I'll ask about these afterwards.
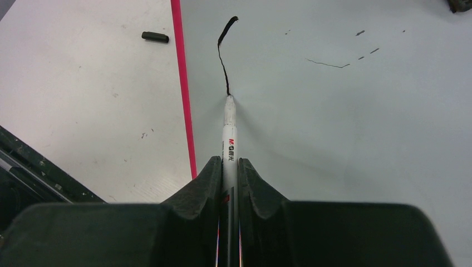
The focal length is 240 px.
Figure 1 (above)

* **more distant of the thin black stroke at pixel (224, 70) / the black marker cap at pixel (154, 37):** black marker cap
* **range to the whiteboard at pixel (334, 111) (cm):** 16.3
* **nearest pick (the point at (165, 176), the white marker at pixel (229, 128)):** white marker at pixel (229, 128)
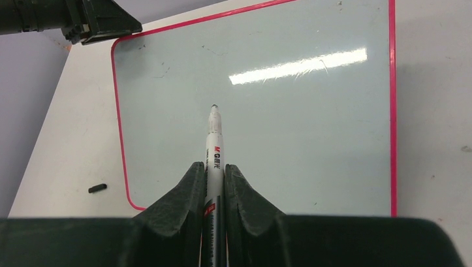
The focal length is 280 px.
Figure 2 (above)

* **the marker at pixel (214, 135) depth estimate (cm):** 16.2
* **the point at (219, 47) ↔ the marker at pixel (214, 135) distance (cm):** 25.5
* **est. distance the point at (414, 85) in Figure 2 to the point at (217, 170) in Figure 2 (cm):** 40.6
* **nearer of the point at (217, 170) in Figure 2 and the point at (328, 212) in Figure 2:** point at (217, 170) in Figure 2
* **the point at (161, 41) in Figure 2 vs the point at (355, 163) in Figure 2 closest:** point at (355, 163) in Figure 2
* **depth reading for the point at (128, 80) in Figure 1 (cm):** 37.8
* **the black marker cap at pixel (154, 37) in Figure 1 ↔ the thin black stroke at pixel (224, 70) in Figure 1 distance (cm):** 27.1
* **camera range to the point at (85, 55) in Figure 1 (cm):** 39.8
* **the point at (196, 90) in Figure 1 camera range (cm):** 17.7
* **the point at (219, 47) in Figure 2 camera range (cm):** 38.8
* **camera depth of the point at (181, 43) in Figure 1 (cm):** 16.0
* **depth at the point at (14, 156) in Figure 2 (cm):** 72.9
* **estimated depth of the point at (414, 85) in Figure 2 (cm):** 42.7
